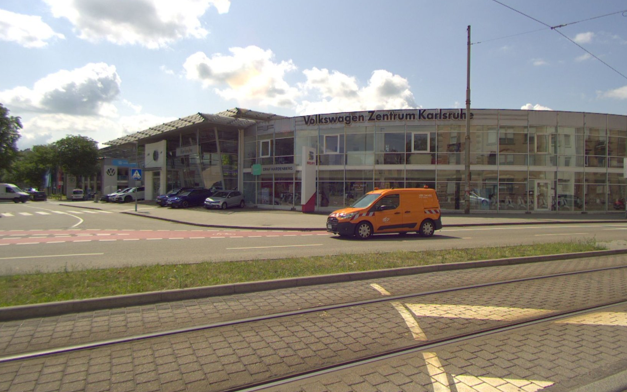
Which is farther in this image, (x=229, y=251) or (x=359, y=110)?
(x=359, y=110)

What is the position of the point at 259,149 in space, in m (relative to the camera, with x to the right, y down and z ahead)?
(-4.74, -3.90, 32.58)

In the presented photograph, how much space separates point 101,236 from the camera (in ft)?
41.0

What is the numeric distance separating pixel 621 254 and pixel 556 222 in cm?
1150

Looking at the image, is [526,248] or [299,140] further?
[299,140]

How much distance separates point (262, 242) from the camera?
11.6 meters

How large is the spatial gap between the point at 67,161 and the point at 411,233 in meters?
67.1

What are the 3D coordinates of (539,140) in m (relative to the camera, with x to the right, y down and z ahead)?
(18.15, -4.31, 30.31)

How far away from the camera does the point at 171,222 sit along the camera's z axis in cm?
1908

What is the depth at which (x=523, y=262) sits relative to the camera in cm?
816

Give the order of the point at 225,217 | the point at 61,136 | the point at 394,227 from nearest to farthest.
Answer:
the point at 394,227
the point at 225,217
the point at 61,136

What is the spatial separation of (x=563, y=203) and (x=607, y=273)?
25183mm

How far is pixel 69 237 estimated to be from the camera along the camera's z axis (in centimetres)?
1209

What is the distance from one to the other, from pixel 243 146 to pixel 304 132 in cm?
691

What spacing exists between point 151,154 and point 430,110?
30.0m

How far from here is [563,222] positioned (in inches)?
794

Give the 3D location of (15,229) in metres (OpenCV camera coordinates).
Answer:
(-11.76, 1.24, 14.72)

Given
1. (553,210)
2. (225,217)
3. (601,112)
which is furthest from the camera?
(601,112)

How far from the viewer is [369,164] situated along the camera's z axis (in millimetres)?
27751

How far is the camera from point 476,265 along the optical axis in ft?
25.3

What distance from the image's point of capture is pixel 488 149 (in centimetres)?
2682

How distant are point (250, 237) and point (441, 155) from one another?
20.5 metres

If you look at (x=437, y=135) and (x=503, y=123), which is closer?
(x=503, y=123)
